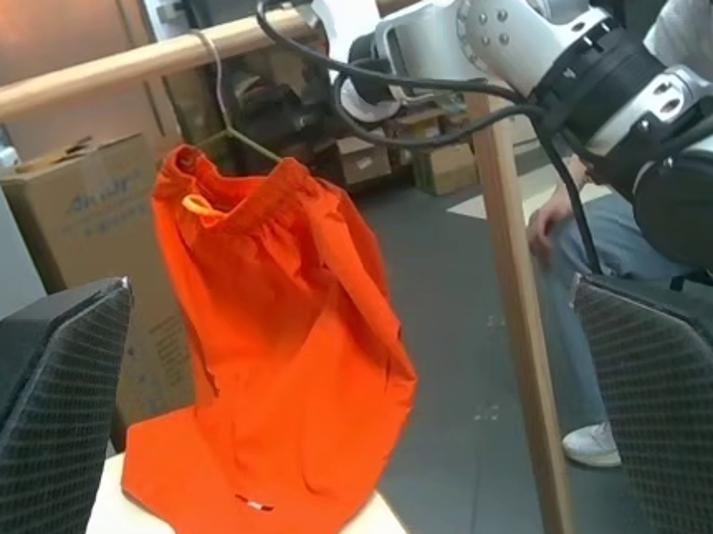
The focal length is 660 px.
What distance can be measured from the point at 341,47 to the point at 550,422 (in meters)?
0.496

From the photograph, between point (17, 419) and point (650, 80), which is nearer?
point (17, 419)

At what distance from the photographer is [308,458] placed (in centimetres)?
44.4

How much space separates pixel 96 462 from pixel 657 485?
0.236 feet

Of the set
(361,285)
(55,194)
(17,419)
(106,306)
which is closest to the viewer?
(17,419)

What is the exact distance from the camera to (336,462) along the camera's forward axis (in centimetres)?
44.5

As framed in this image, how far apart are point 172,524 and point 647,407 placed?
426 mm

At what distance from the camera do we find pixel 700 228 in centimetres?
31.8

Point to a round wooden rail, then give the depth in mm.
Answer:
[22,103], 425 mm

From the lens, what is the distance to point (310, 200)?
438 millimetres

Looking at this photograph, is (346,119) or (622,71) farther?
(346,119)

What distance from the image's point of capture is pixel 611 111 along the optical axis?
0.340 meters

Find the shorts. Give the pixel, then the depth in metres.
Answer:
[270, 369], 0.502 metres

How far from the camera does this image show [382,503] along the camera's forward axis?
1.406 feet

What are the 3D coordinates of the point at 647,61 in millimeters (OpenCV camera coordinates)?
(147, -105, 340)

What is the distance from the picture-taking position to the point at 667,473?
0.274 ft

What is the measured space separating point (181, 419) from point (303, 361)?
0.117 meters

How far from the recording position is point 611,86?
1.106 ft

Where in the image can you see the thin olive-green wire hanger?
(229, 128)

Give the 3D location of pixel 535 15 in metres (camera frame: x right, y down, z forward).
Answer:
(0.093, -0.132, 0.346)
